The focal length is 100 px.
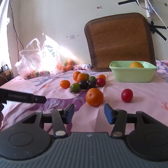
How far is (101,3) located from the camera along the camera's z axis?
0.42 m

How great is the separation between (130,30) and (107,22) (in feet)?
0.45

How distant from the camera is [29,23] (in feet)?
2.04

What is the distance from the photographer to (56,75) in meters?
0.50

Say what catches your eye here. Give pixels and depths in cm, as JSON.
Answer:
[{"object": "brown woven cushion", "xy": [119, 41], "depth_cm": 47.7}, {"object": "pale green basin", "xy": [132, 74], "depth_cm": 27.8}, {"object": "red tomato", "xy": [127, 95], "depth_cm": 19.3}]

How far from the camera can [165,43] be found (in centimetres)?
38.7

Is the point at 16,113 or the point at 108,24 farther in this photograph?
the point at 108,24

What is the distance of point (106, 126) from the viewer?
14.7cm

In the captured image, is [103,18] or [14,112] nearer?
[14,112]

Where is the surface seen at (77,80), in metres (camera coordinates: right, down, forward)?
(-0.024, -0.012, 0.325)

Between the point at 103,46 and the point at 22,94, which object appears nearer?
the point at 22,94

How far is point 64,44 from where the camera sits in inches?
24.03

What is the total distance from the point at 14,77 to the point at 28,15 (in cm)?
57.8

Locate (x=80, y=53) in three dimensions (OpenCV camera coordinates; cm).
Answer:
(-2.3, -19.5, 60.4)

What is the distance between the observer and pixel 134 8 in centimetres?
37.1

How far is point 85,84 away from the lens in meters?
0.29

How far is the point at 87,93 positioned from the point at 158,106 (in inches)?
6.49

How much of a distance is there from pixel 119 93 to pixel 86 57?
41.4 cm
